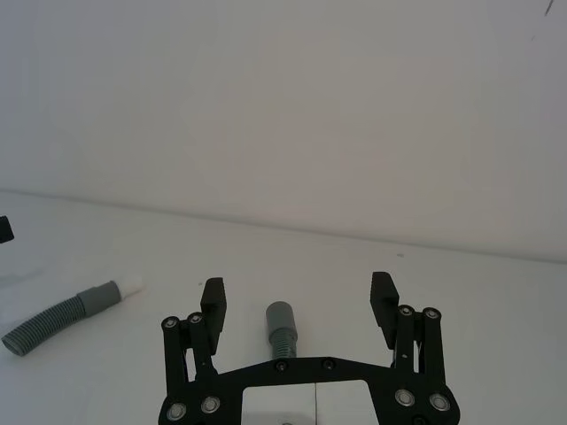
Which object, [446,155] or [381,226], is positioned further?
[381,226]

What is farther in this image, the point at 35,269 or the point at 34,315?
the point at 35,269

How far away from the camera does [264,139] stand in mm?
511

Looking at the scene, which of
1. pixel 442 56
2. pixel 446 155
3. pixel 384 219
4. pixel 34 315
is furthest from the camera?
pixel 384 219

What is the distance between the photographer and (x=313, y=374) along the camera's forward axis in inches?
4.41

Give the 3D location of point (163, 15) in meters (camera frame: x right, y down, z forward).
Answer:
(-0.160, -0.259, 0.452)

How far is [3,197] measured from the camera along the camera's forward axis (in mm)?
630

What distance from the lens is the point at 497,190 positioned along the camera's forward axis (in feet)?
1.587

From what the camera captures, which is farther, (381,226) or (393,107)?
(381,226)

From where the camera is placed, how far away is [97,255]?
47.3cm

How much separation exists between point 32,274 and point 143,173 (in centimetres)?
22.5

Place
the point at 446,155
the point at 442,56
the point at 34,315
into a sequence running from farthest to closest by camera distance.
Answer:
the point at 446,155, the point at 442,56, the point at 34,315

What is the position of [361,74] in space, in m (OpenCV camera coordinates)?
(0.098, -0.176, 0.441)

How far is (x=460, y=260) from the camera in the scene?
0.500 meters

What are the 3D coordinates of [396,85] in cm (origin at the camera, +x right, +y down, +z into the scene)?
(14.1, -16.2, 44.0)

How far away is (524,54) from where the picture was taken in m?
0.401

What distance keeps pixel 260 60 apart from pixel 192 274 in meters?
0.292

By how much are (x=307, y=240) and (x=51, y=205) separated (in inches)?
17.97

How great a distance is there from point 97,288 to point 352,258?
32.2cm

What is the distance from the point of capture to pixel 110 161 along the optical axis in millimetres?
585

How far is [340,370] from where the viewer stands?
113 millimetres

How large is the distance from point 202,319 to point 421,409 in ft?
0.281

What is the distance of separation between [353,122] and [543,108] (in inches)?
9.06
